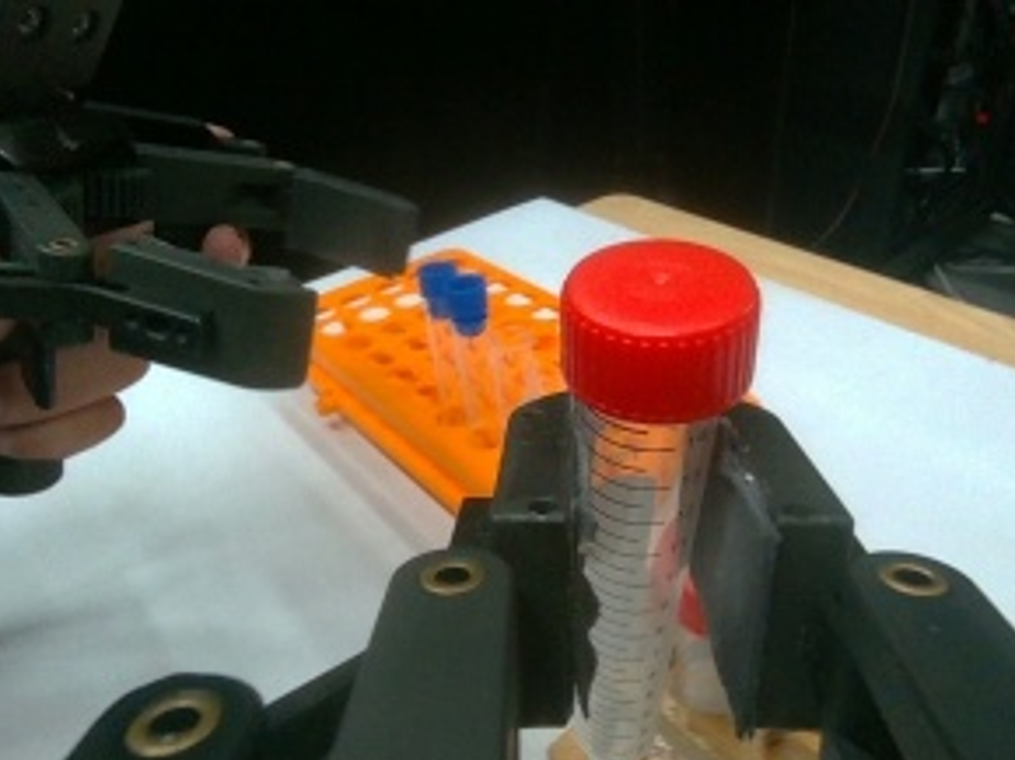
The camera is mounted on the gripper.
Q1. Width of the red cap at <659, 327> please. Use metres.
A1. 0.017m.

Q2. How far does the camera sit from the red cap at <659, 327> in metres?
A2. 0.064m.

